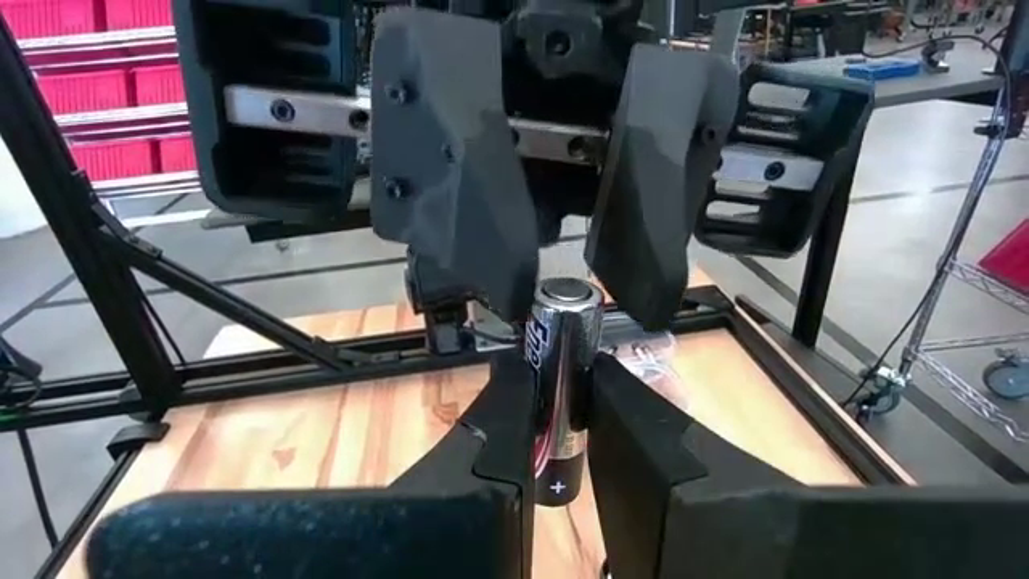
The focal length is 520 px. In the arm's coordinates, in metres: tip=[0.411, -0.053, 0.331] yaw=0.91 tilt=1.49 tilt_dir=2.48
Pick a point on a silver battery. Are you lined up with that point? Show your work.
Silver battery: pixel (561, 378)
Going straight down, the gripper lands at: (560, 376)
Error right in the picture ≈ 0.000 m
Error up in the picture ≈ -0.006 m
Picture right, in the arm's axes = (cos(yaw), sin(yaw)) = (cos(0.91), sin(0.91)) = (0.614, 0.790)
Picture up, in the arm's axes = (-sin(yaw), cos(yaw)) = (-0.790, 0.614)
Move = error right · picture right + error up · picture up = 0.000 · (0.614, 0.790) + (-0.006) · (-0.790, 0.614) = (0.005, -0.004) m
Target = tip + move = (0.411, -0.053) + (0.005, -0.004) = (0.416, -0.057) m
Distance to move = √(0.005² + (-0.004)²) = 0.006 m
Lined up (within 0.02 m)? 0.006 < 0.02, so yes
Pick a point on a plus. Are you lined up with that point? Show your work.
Plus: pixel (558, 468)
Going straight down, the gripper lands at: (560, 376)
Error right in the picture ≈ -0.002 m
Error up in the picture ≈ -0.008 m
Picture right, in the arm's axes = (cos(yaw), sin(yaw)) = (cos(0.91), sin(0.91)) = (0.614, 0.790)
Picture up, in the arm's axes = (-sin(yaw), cos(yaw)) = (-0.790, 0.614)
Move = error right · picture right + error up · picture up = -0.002 · (0.614, 0.790) + (-0.008) · (-0.790, 0.614) = (0.005, -0.006) m
Target = tip + move = (0.411, -0.053) + (0.005, -0.006) = (0.416, -0.059) m
Distance to move = √(0.005² + (-0.006)²) = 0.008 m
Lined up (within 0.02 m)? 0.008 < 0.02, so yes
